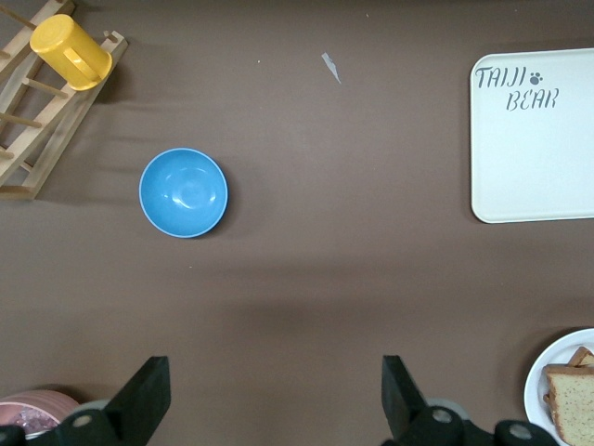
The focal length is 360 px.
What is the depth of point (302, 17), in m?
0.565
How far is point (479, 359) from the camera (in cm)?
61.3
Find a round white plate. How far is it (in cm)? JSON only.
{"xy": [560, 352], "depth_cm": 59.7}
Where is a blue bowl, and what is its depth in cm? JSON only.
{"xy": [182, 190], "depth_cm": 58.0}
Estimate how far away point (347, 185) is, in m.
0.589
